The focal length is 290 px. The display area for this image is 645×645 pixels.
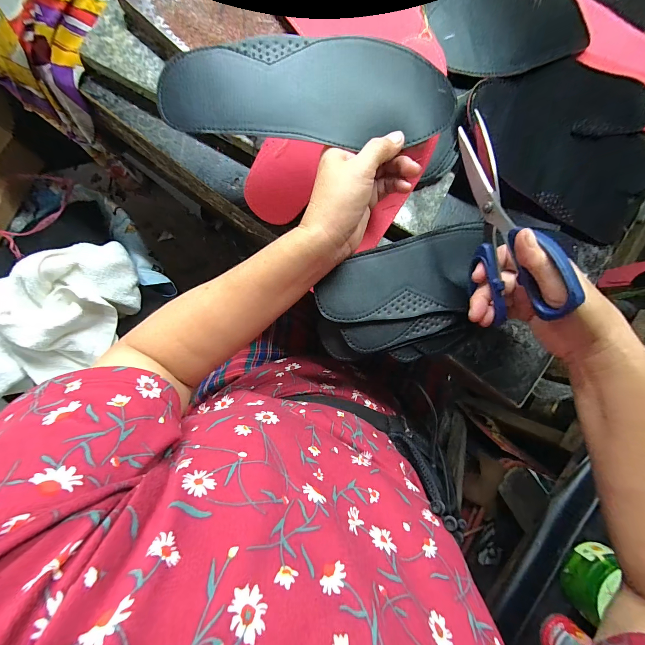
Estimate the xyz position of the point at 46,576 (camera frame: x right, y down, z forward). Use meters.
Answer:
(-0.102, 0.094, 0.106)

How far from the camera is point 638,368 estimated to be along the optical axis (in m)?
0.21

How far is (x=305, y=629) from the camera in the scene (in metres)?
0.13

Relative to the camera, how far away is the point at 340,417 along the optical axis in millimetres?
316

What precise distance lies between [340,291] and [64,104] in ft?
1.24

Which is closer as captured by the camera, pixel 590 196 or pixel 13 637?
pixel 13 637

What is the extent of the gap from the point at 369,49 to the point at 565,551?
0.70 meters

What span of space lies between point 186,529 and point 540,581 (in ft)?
1.91

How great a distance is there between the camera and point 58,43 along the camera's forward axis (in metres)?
0.29

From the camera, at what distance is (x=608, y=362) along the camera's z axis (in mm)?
219

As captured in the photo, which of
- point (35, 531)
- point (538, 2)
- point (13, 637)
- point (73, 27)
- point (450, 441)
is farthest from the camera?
point (450, 441)

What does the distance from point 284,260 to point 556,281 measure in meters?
0.21

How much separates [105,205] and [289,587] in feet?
2.02

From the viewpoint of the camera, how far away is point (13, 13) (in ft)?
0.88

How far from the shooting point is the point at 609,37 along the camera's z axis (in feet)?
1.20

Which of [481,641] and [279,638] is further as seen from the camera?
[481,641]

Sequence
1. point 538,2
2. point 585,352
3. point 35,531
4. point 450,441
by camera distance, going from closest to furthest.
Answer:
1. point 35,531
2. point 585,352
3. point 538,2
4. point 450,441

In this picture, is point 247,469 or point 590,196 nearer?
point 247,469

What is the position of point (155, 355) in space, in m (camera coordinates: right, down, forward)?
(-0.150, 0.030, 0.257)

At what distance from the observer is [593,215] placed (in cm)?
35.3

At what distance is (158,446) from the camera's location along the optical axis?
0.19 m

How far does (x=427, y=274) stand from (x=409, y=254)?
30 millimetres

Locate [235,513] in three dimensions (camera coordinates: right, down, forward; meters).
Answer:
(-0.050, 0.110, 0.164)
